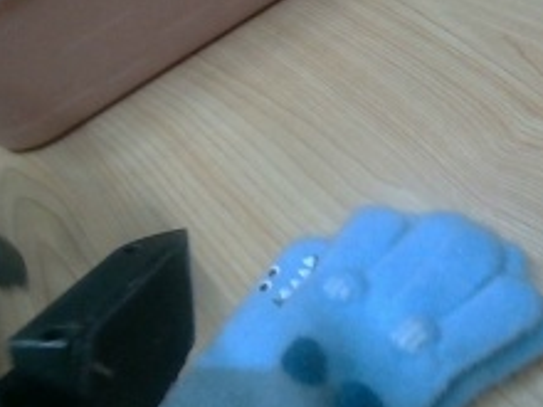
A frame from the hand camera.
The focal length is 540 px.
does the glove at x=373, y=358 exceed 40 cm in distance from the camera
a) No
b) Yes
a) No
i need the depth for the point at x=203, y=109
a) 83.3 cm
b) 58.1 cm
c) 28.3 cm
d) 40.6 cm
c) 28.3 cm
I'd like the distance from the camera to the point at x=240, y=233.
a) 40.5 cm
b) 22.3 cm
b) 22.3 cm
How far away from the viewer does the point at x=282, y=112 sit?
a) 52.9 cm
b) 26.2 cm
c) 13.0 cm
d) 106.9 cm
b) 26.2 cm
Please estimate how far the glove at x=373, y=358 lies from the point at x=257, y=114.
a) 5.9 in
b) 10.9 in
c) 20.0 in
a) 5.9 in
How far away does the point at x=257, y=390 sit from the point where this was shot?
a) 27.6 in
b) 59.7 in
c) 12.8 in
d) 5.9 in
d) 5.9 in
